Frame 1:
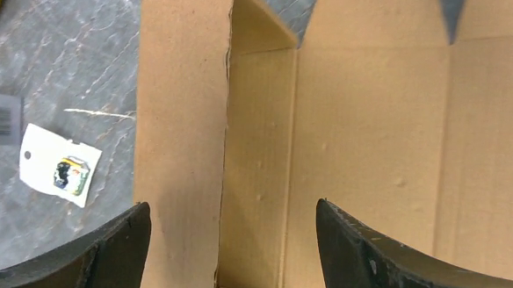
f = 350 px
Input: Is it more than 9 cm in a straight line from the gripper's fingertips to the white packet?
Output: yes
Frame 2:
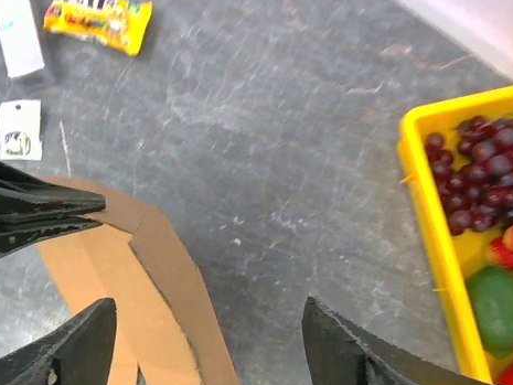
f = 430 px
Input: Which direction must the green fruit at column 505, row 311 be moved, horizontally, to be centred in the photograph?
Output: left
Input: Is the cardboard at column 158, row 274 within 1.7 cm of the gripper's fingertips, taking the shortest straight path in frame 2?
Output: no
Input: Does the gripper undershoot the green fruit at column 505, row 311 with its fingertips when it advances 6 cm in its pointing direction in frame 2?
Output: yes
